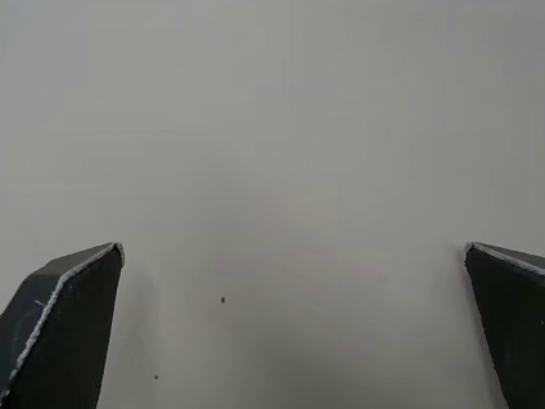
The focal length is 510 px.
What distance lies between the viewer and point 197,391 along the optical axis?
0.106 meters

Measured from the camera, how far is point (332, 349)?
0.346 ft

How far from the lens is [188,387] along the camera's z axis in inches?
4.22

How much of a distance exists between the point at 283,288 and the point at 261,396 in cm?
2.5

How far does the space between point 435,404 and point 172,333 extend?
5.8 cm

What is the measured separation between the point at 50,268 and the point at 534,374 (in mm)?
77

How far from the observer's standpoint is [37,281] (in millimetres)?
72

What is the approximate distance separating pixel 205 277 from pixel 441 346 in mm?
56

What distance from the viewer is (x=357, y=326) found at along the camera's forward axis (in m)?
0.107

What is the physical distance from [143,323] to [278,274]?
0.034 meters

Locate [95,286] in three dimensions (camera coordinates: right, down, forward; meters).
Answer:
(-0.031, 0.014, 0.086)

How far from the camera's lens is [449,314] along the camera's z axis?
0.104 meters

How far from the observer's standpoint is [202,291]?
12.1 centimetres

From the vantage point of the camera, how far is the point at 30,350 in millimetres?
61

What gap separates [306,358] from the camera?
10.5 centimetres

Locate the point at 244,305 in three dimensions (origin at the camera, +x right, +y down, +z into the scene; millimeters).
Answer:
(-7, 23, 116)

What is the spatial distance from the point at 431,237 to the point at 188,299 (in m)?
0.058

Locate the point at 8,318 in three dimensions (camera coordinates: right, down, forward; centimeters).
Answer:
(-3.5, 1.5, 6.5)
